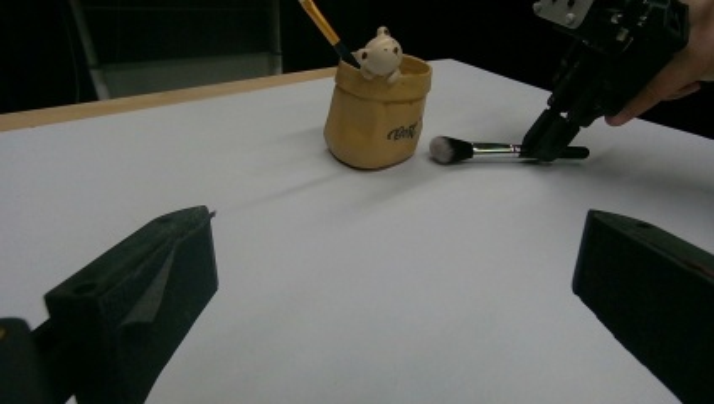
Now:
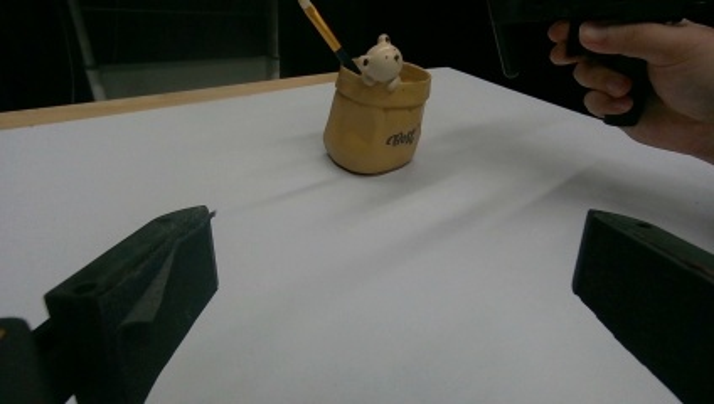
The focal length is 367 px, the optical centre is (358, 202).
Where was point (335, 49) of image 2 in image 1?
[334, 43]
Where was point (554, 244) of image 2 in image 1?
[560, 238]
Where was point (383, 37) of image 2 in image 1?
[381, 30]
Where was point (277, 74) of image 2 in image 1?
[279, 70]
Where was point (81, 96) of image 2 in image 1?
[85, 96]
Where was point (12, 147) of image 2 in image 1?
[14, 148]
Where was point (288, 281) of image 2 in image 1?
[289, 279]
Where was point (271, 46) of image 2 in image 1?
[273, 41]
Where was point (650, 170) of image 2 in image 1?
[658, 160]
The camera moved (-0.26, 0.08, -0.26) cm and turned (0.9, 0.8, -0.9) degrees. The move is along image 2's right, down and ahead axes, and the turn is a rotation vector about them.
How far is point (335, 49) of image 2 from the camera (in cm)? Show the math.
In image 1: (334, 43)
Lens distortion: small
Without the rotation = (334, 43) rotated by (-0.9, -0.8, 0.9) degrees = (331, 49)
Shift in x = 331 - 335 = -4 px, too small to triangulate
Depth ≈ 27.5 cm
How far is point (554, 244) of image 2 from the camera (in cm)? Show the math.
In image 1: (560, 238)
Lens distortion: small
Without the rotation = (560, 238) rotated by (-0.9, -0.8, 0.9) degrees = (553, 247)
Shift in y = 247 - 244 = 3 px, too small to triangulate
Depth ≈ 25.9 cm
